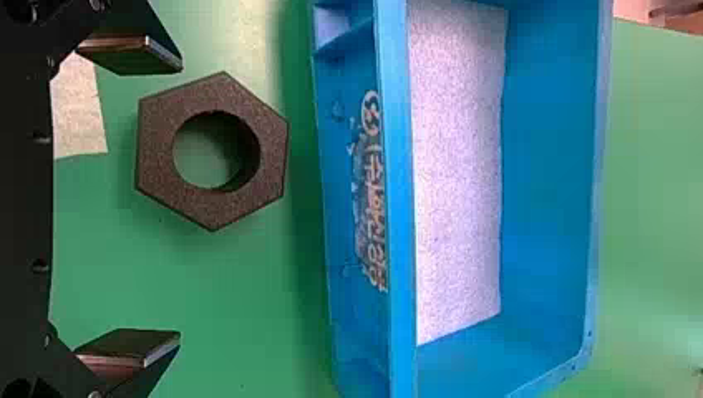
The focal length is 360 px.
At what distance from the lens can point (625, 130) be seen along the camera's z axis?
53.9 centimetres

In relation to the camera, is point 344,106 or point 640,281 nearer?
point 344,106

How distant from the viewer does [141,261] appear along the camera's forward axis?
247 mm

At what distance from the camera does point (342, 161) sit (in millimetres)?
292

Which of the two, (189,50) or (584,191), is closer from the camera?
(189,50)

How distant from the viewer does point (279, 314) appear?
11.76 inches

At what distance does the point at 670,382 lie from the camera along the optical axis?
2.308 ft

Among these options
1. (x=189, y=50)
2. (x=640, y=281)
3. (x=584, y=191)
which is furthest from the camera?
(x=640, y=281)

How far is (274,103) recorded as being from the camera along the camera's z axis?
0.914ft

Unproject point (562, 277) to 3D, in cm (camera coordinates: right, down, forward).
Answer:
(20.6, 7.4, 35.0)

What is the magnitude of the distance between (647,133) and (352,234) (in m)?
0.564

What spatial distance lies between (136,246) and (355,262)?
163 mm

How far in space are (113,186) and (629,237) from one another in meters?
0.697

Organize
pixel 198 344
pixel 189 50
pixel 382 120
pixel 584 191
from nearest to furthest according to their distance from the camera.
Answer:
pixel 382 120
pixel 189 50
pixel 198 344
pixel 584 191

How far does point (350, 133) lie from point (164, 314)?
19.2cm

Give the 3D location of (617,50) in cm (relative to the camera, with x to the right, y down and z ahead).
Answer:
(38.3, -22.0, 51.3)

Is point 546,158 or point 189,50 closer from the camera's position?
point 189,50

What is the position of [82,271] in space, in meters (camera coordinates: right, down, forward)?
(-0.177, 0.045, 0.231)

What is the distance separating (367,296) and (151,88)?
0.217 meters

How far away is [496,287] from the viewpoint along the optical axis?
410mm

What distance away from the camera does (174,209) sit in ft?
0.688

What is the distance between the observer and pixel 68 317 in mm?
230

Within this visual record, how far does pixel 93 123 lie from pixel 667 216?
834 millimetres
